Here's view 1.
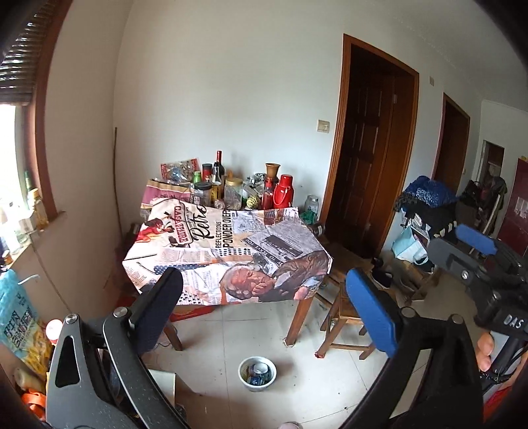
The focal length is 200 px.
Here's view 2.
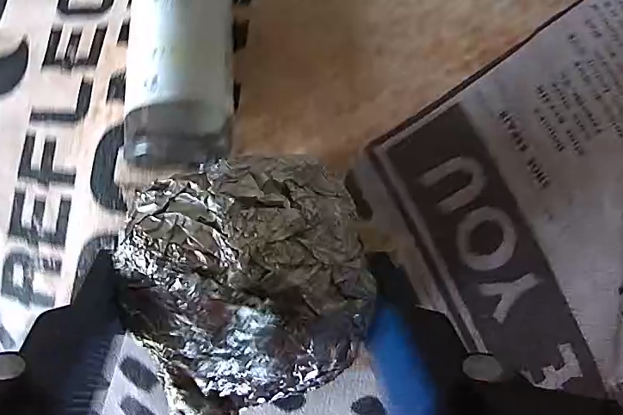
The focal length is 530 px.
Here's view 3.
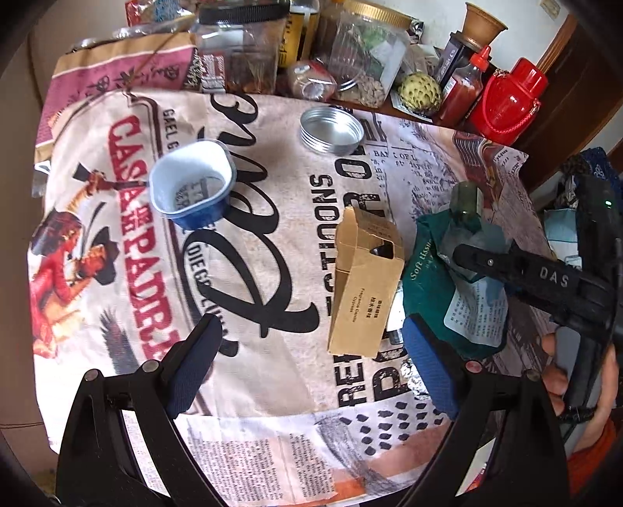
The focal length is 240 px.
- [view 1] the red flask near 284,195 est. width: 10.5 cm
